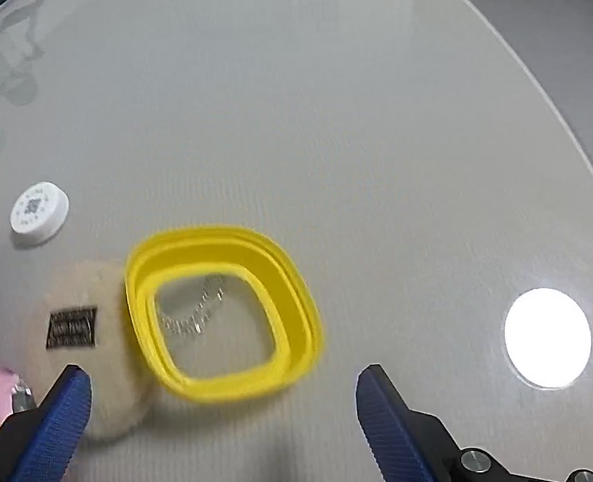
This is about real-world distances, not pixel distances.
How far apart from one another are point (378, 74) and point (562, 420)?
0.220 metres

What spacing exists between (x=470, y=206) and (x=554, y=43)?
1.720m

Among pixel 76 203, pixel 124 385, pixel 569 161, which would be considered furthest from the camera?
pixel 76 203

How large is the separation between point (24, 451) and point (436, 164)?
215 millimetres

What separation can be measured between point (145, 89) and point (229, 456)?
24.9 cm

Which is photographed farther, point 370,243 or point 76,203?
point 76,203

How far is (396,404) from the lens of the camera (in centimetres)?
9.6

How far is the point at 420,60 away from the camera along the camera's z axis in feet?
0.855

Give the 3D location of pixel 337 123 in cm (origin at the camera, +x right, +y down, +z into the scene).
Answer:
(2.5, -6.8, 23.8)

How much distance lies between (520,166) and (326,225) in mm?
116

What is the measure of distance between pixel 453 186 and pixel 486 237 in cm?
3.2

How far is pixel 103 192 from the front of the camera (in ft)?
0.774

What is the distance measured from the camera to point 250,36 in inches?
11.68

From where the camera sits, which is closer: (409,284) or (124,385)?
(124,385)

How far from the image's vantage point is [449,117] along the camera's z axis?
232 millimetres

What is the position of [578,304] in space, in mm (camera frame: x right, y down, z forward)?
(137, 26, 169)

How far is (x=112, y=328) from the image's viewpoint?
0.144 meters

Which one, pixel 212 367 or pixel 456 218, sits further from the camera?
pixel 456 218

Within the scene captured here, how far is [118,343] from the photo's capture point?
14.3 cm

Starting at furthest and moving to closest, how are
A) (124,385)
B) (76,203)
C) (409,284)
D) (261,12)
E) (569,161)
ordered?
(261,12) > (76,203) > (569,161) > (409,284) > (124,385)

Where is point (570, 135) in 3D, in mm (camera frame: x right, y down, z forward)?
(172, -67, 218)

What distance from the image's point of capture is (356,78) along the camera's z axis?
256 millimetres

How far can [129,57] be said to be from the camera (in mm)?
310
